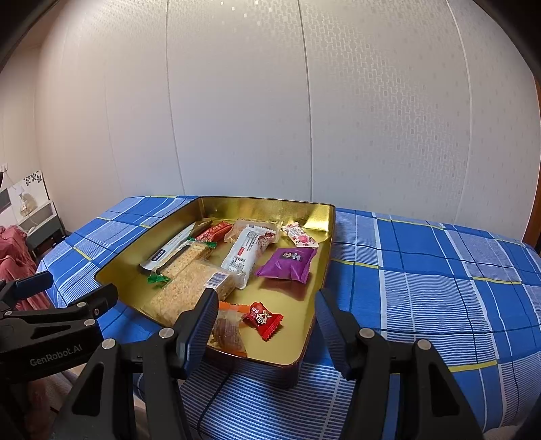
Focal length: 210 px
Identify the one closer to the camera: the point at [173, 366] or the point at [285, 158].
the point at [173, 366]
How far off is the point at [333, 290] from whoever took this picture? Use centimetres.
23.8 cm
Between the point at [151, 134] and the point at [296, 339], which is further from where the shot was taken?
the point at [151, 134]
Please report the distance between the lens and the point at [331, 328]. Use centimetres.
8.4 cm
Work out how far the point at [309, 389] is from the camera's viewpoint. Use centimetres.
13.9 cm
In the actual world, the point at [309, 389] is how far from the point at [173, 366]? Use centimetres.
13.4 cm
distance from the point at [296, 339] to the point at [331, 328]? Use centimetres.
12.1 cm
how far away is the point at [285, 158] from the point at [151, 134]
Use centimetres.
45.2 cm
